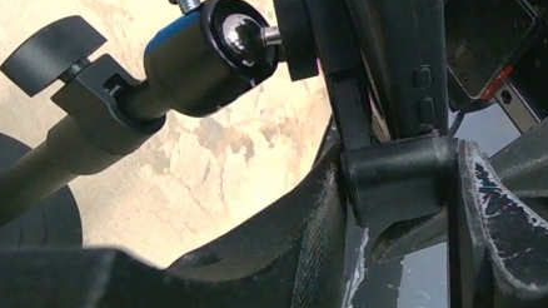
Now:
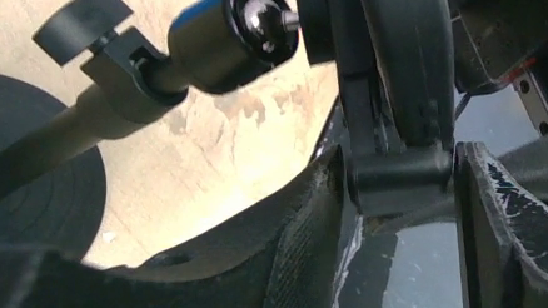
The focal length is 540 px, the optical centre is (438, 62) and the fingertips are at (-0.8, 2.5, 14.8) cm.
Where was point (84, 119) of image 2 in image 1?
[55, 155]
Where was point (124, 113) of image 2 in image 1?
[99, 144]
